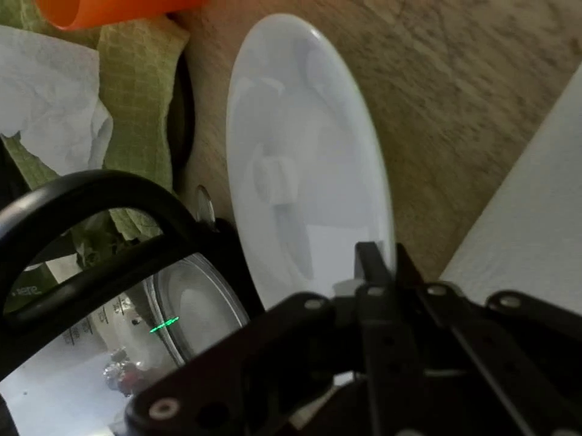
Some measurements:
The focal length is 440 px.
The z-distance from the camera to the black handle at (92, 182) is 23.9 cm.
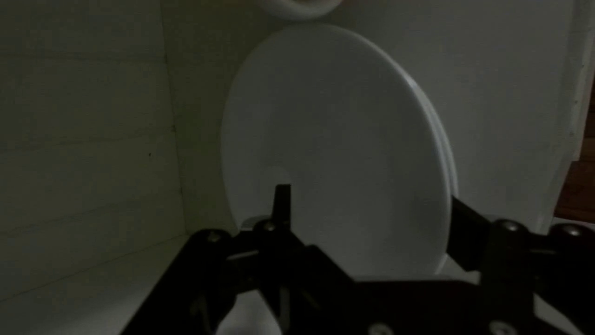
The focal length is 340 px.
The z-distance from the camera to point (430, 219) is 15.6 cm.
